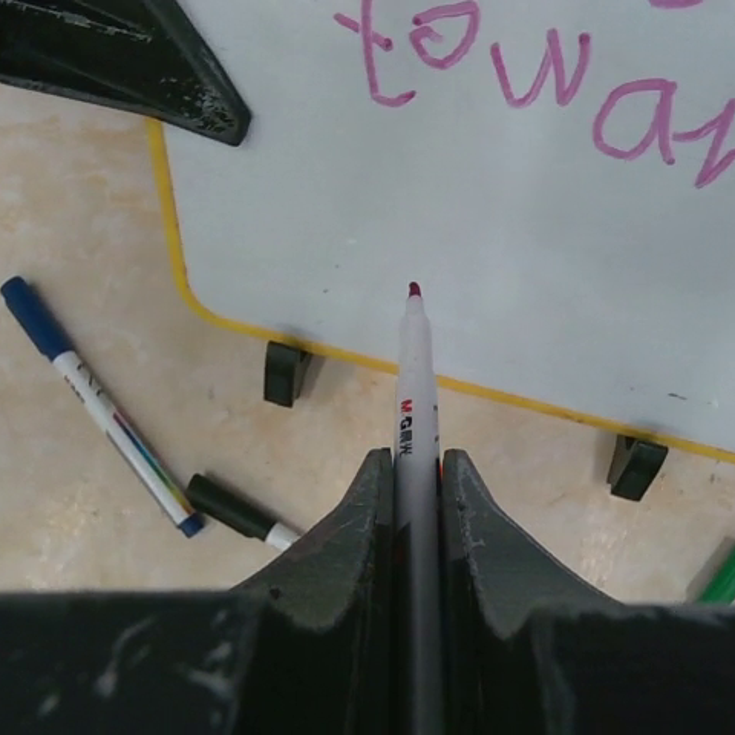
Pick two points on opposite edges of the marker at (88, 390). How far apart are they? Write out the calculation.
Real size ≈ 14.2 cm
Edges: (7, 280), (193, 533)
Size in the image = √((193 − 7)² + (533 − 280)²) = 314 px
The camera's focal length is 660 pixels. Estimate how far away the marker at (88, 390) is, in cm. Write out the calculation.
Depth = focal length × real size ÷ size in the image = 660 × 14.2 ÷ 314 = 29.8 cm
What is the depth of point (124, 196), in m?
0.306
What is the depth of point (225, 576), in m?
0.296
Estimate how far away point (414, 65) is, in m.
0.186
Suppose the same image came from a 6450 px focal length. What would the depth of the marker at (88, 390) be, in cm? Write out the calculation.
Depth = focal length × real size ÷ size in the image = 6450 × 14.2 ÷ 314 = 291.7 cm
